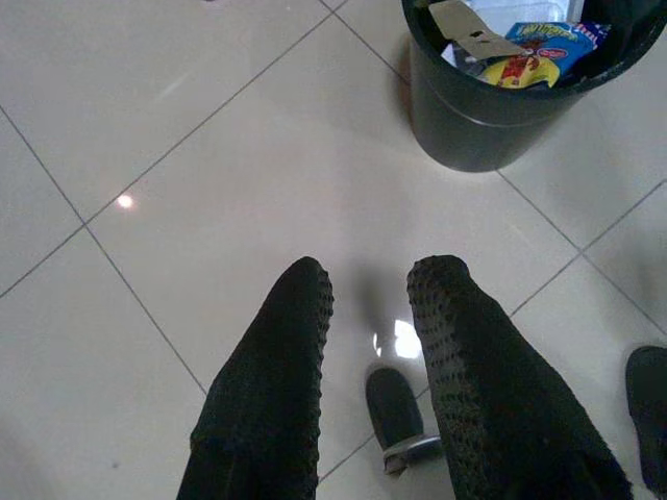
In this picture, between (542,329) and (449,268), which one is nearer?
(449,268)

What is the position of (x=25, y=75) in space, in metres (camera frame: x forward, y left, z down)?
(0.821, 0.609, -0.347)

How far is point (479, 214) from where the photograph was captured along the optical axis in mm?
653

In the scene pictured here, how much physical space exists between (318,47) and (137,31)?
363 mm

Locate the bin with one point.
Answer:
(491,103)

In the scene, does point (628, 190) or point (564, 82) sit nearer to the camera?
point (564, 82)

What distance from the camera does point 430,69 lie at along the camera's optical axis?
1.452ft

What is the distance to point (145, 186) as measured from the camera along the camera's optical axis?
71.9cm

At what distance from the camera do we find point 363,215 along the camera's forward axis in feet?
2.192

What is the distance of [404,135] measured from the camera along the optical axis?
678mm

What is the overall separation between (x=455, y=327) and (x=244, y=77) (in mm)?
752

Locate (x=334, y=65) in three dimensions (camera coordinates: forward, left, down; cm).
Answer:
(71.1, 0.5, -31.6)

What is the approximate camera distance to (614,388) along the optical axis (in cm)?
59.4

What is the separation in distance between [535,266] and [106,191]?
0.715m

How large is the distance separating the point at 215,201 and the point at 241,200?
45mm

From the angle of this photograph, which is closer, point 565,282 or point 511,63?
point 511,63

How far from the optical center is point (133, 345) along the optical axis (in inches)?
26.45

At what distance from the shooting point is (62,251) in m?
0.719
